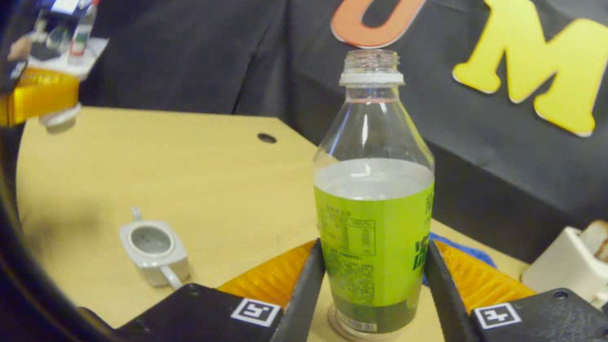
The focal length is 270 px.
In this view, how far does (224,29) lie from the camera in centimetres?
80.3

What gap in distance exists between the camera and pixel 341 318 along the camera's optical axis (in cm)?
14.8

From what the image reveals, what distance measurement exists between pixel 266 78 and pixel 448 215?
861 millimetres

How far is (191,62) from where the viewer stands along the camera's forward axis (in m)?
0.817

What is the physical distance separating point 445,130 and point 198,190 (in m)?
0.515

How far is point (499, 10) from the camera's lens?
1.224 ft

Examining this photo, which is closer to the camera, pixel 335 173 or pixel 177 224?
pixel 335 173

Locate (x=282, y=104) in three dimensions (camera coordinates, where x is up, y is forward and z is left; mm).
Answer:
(268, 927, 84)

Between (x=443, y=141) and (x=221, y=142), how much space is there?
0.525 m

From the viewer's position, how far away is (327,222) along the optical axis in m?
0.119

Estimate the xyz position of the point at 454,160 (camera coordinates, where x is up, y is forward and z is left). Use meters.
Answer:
(0.017, 0.490, -0.316)

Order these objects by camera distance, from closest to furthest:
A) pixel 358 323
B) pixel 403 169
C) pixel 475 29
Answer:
1. pixel 403 169
2. pixel 358 323
3. pixel 475 29

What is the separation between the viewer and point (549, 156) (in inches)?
13.47

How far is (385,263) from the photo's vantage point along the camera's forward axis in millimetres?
110

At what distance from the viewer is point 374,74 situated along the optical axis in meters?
0.103

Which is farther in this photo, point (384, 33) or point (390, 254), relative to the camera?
point (384, 33)

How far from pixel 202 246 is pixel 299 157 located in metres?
0.424

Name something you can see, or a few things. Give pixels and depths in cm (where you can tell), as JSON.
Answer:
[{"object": "lid", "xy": [58, 118]}, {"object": "bottle", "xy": [374, 197], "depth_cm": 10.1}]
